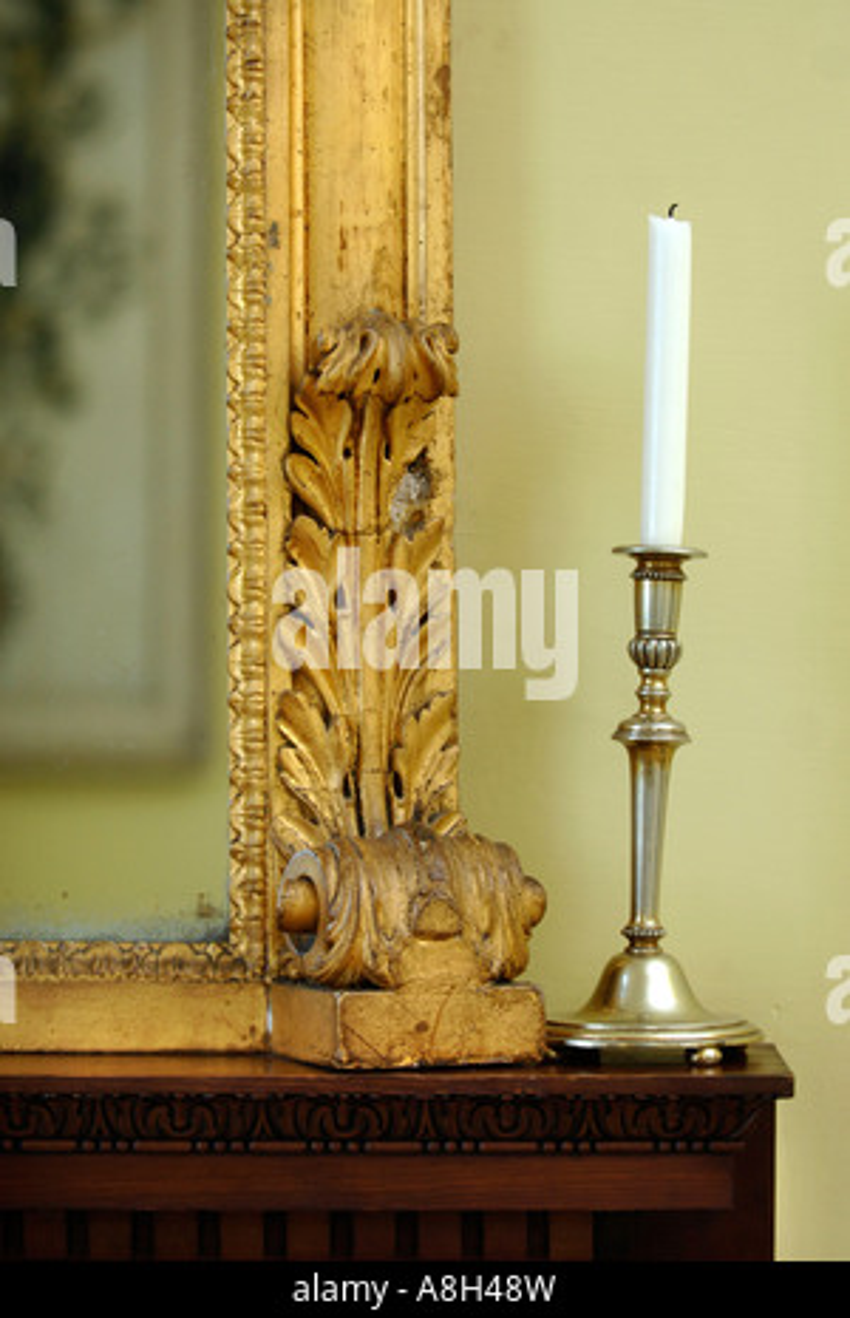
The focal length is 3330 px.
The image puts the brass candlestick at a depth of 6 feet.
The camera is separated from the white candle by 6 feet.
In the comparison between the spot at pixel <732, 279> and the frame base block, the closer to the camera is the frame base block.
Along the camera's viewing axis, the ornate gold carving at <386, 738> is 6 feet out.
The image puts the spot at pixel <145, 284> at a depth of 6 feet.
The depth of the spot at pixel <528, 664> is 6 feet.
Seen from the camera, the spot at pixel <225, 1052> lies at a depth of 6 feet.
